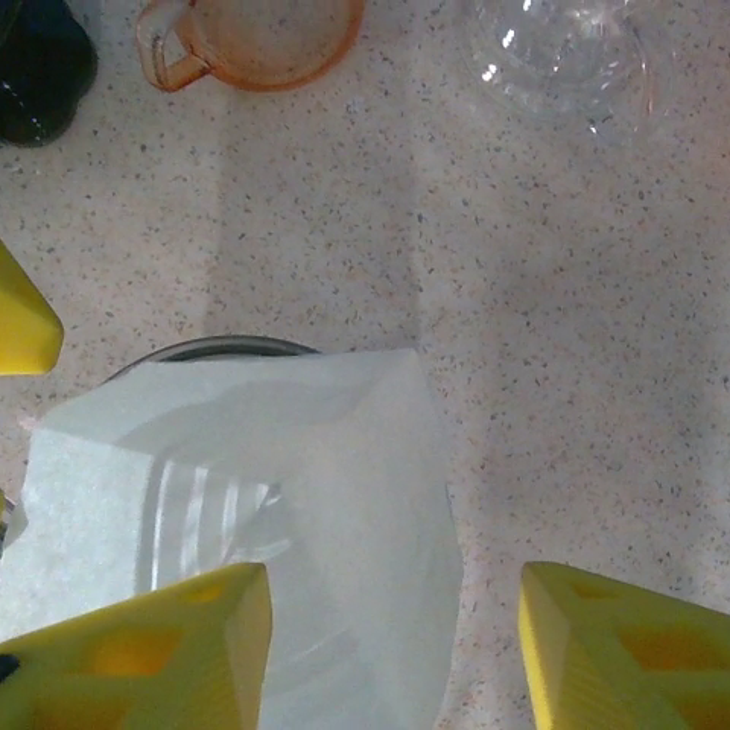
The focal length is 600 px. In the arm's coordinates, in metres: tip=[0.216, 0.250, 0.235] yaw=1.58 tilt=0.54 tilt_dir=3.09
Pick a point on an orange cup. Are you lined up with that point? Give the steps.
Orange cup: at (254, 31)
Where the gripper would land: (376, 470)
Gap right in the picture ≈ -0.065 m
Gap up in the picture ≈ 0.241 m
Picture right, in the arm's axes = (cos(yaw), sin(yaw)) = (cos(1.58), sin(1.58)) = (-0.009, 1.000)
Picture up, in the arm's axes = (-sin(yaw), cos(yaw)) = (-1.000, -0.009)
Move = gap right * picture right + gap up * picture up = -0.065 * (-0.009, 1.000) + 0.241 * (-1.000, -0.009) = (-0.240, -0.067) m
Target = tip + move = (0.216, 0.250) + (-0.240, -0.067) = (-0.024, 0.183) m
Distance to move = sqrt((-0.240)^2 + (-0.067)^2) = 0.249 m
Lined up (within 0.02 m)? 0.249 >= 0.02, so no
